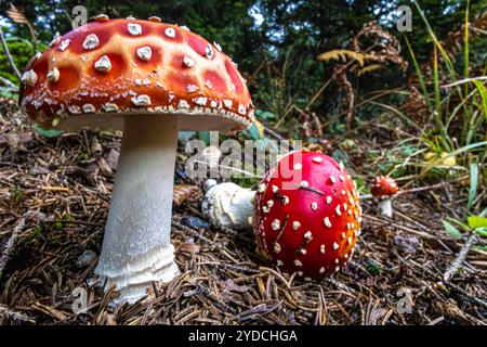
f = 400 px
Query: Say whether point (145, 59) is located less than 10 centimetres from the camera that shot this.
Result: no
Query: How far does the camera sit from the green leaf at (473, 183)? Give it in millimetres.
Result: I'd say 457 millimetres.
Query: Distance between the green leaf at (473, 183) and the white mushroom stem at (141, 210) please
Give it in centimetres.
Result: 38.7 centimetres
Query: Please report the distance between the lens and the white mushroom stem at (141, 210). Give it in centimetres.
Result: Around 26.1 centimetres.
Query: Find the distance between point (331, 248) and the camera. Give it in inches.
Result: It's about 11.0 inches away.
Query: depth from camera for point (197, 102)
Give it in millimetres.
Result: It's 221 millimetres away.
